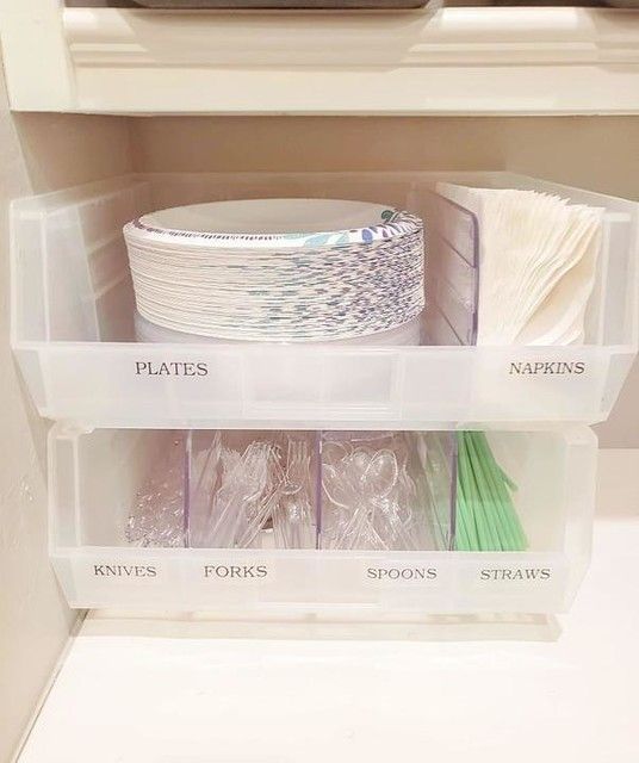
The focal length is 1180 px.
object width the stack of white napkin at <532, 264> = 90 millimeters
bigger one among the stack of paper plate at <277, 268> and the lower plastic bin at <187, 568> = The lower plastic bin
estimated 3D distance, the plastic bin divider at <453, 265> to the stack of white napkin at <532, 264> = 134 millimeters
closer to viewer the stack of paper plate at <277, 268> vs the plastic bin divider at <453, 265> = The stack of paper plate
